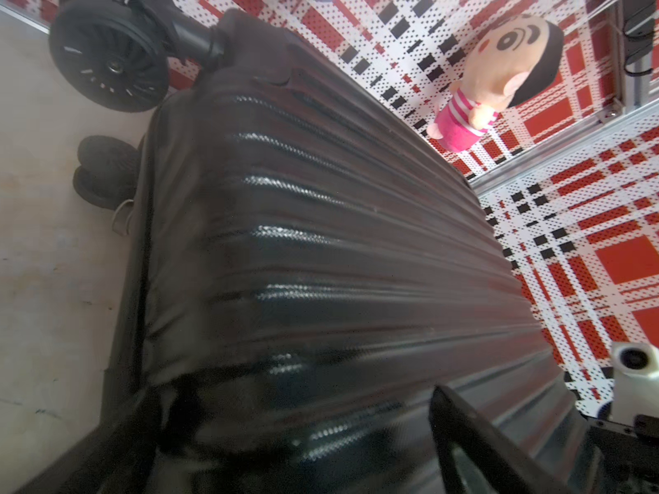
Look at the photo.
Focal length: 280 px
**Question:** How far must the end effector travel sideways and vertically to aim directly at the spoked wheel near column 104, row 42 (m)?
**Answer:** 0.096 m left, 0.110 m up

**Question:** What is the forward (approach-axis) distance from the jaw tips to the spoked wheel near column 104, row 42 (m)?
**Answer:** roughly 0.107 m

